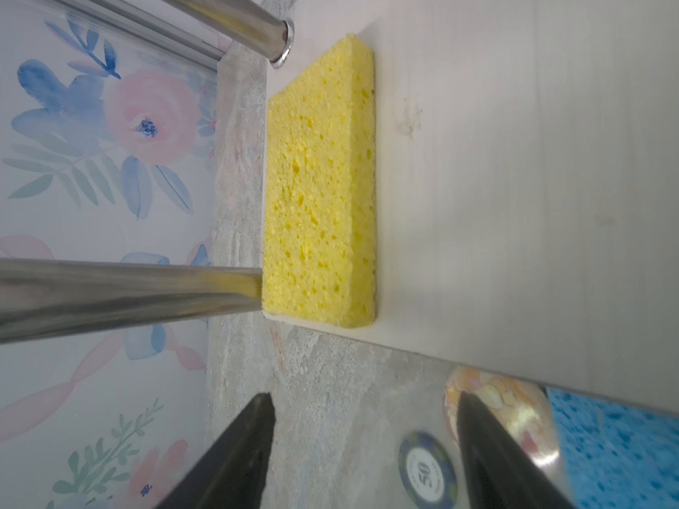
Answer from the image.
Q1. From the camera's view, does putting your hand on the right side of the poker chip at x=428, y=473 and pushing move the poker chip at x=428, y=473 toward the yellow sponge?
A1. yes

Q2. From the camera's view, the space between the yellow sponge and the poker chip at x=428, y=473 lies on which side of the poker chip at x=428, y=473, right or left?
A2. left

Q3. Scanning the photo bottom row first and moving up, which gets encountered earlier, the poker chip at x=428, y=473 or the yellow sponge?
A3. the poker chip

Q4. If the photo is trimmed a little at a time from the top, which of the poker chip at x=428, y=473 or the yellow sponge gets cut off first?
A4. the yellow sponge

